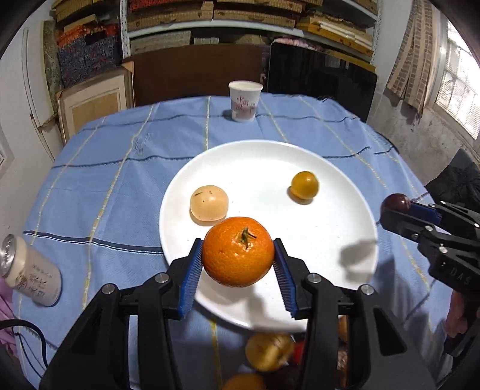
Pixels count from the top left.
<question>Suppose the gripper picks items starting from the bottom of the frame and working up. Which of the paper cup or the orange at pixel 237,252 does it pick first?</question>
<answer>The orange</answer>
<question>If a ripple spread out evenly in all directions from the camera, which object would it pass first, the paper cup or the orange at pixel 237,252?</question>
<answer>The orange</answer>
